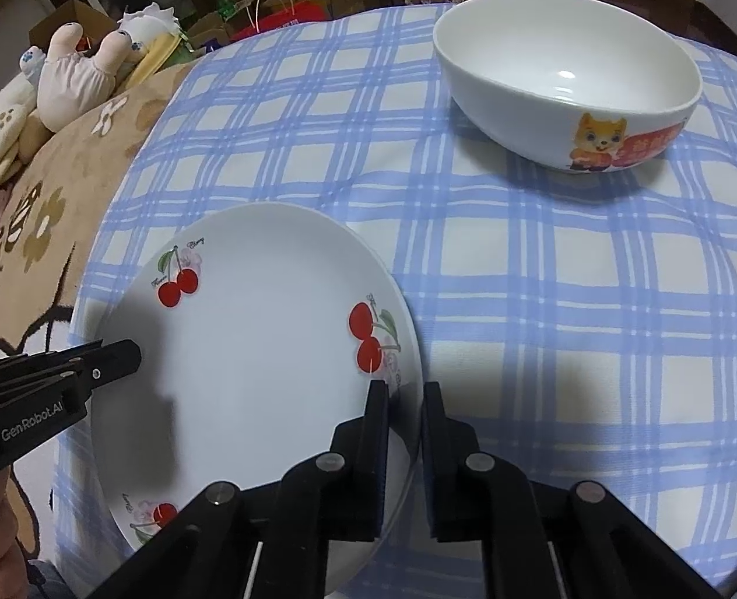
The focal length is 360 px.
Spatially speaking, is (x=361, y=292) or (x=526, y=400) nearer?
(x=526, y=400)

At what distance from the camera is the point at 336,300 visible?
153 mm

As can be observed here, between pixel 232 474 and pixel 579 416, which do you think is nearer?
pixel 579 416

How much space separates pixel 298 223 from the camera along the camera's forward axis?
15.8 cm

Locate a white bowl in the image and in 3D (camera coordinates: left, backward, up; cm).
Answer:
(568,83), at (-11.5, -16.0, 12.9)

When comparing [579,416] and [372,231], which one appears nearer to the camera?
[579,416]

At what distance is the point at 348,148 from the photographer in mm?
195

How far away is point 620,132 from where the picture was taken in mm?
95

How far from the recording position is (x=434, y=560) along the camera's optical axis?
0.110 metres

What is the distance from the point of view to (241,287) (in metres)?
0.173

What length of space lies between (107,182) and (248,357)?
269 mm

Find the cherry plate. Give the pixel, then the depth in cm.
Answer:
(253, 357), 16.2 cm

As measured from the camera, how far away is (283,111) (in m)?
0.226

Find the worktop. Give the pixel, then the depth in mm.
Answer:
(551, 322), 128 mm

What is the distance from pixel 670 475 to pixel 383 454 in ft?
0.391

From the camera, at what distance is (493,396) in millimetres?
125

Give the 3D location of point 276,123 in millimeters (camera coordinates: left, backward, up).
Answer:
(66, -223, 121)

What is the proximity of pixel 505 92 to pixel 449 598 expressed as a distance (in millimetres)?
194

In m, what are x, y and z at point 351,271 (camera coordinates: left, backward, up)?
(0.007, -0.147, 0.011)

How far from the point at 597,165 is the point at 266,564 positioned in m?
0.167
